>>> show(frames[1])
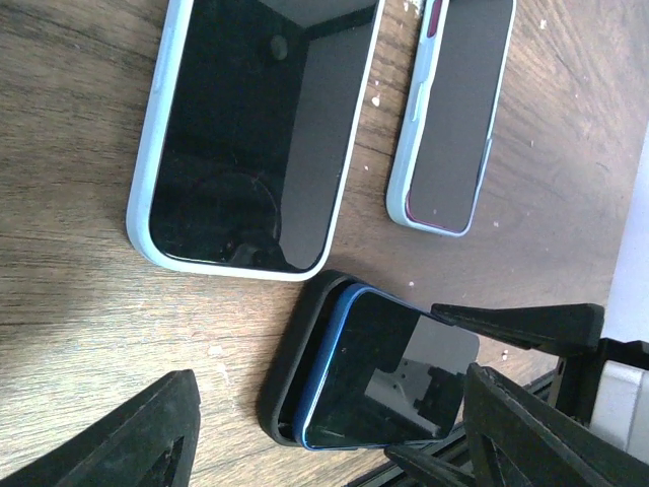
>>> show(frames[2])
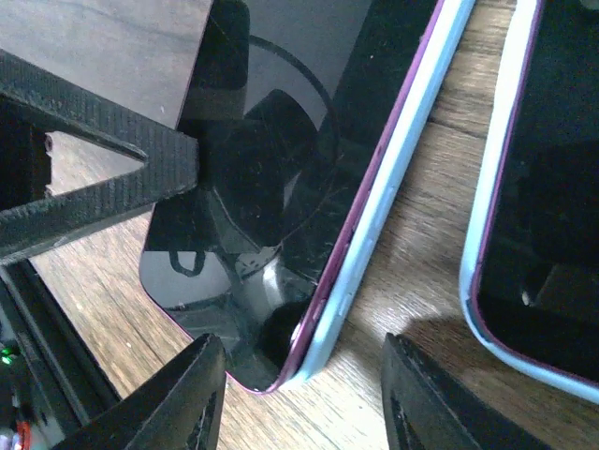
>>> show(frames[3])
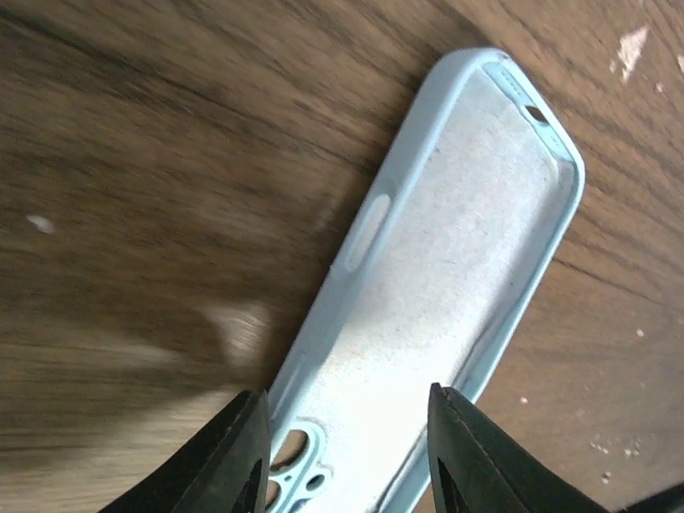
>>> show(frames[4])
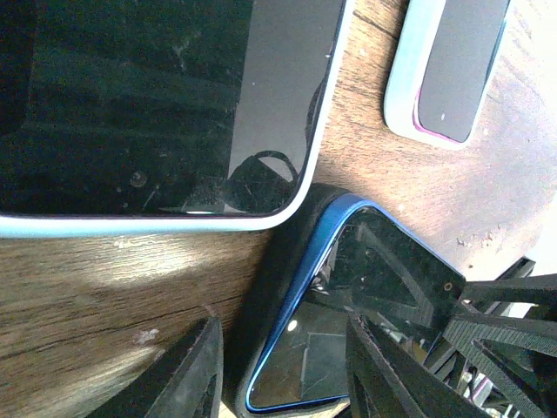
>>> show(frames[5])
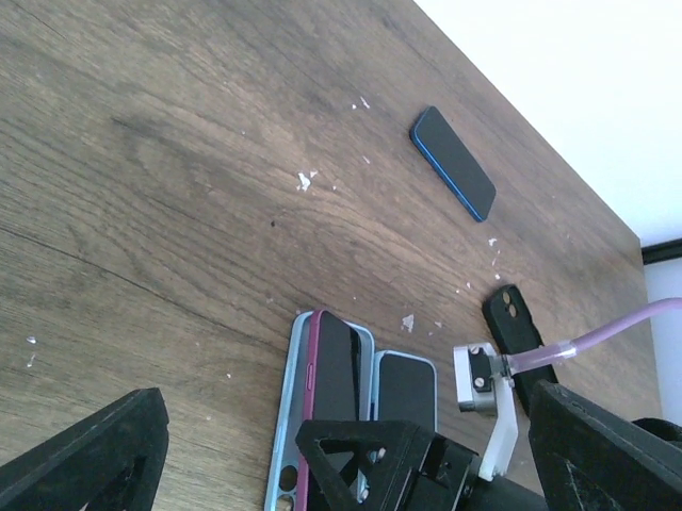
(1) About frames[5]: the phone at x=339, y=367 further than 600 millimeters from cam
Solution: nope
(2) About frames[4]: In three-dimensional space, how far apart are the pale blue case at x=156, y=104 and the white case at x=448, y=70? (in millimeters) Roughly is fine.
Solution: 115 millimeters
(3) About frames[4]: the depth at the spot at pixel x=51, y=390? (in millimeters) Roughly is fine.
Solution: 70 millimeters
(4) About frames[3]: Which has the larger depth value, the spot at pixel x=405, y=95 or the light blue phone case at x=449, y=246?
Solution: the light blue phone case at x=449, y=246
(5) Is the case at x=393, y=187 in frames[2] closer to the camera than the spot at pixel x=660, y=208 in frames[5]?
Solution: yep
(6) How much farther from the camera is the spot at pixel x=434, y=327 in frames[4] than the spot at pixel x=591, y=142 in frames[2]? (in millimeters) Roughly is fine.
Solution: 113 millimeters
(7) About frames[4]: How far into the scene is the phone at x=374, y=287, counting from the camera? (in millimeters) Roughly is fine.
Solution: 117 millimeters
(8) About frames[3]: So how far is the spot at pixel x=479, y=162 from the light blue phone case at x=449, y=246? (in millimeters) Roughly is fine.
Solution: 26 millimeters
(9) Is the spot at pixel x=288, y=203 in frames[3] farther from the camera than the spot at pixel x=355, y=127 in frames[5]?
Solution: nope
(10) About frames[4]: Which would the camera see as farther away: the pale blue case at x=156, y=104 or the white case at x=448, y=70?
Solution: the white case
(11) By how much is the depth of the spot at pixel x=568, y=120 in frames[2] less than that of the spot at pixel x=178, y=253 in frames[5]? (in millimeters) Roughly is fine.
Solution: 221 millimeters
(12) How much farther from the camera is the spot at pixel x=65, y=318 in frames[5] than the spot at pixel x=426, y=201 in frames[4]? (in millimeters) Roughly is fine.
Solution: 54 millimeters
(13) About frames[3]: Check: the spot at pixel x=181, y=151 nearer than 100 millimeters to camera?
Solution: yep
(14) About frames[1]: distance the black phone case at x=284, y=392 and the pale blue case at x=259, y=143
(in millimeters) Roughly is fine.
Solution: 95 millimeters
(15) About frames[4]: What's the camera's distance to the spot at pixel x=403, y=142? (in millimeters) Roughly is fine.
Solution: 145 millimeters
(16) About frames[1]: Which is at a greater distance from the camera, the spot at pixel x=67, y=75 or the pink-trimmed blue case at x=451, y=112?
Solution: the pink-trimmed blue case at x=451, y=112
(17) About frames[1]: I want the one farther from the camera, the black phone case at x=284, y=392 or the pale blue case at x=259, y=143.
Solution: the black phone case
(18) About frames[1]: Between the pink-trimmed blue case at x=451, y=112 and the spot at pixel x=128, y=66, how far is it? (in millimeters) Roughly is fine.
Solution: 153 millimeters
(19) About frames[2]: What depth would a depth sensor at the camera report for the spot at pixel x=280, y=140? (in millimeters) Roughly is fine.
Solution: 97 millimeters
